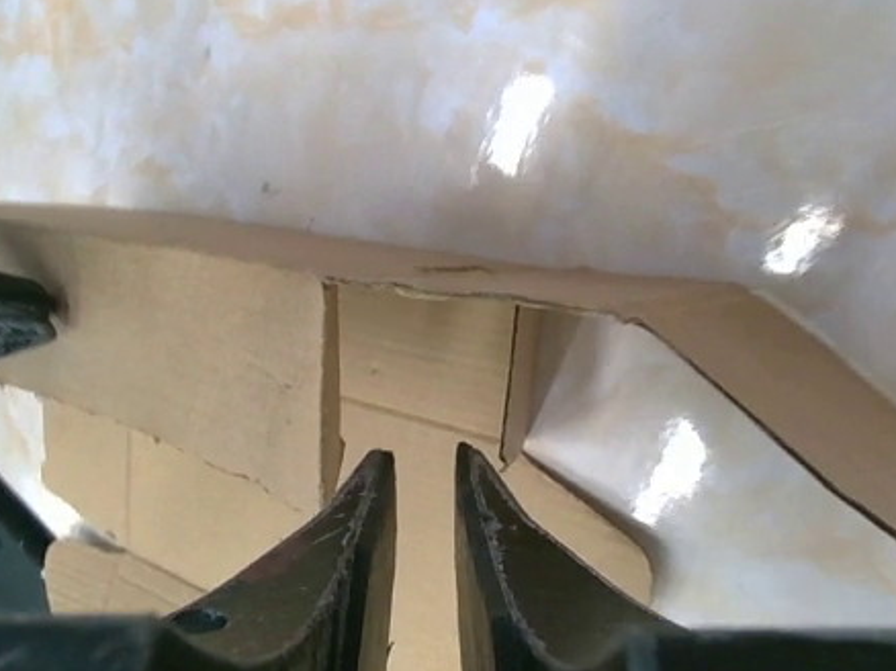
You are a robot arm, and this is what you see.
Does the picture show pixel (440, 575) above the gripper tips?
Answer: nope
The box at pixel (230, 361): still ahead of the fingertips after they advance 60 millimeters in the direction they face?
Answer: nope
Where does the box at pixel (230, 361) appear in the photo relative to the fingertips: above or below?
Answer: above
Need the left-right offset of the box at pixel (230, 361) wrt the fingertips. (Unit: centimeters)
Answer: left 4.1 centimeters
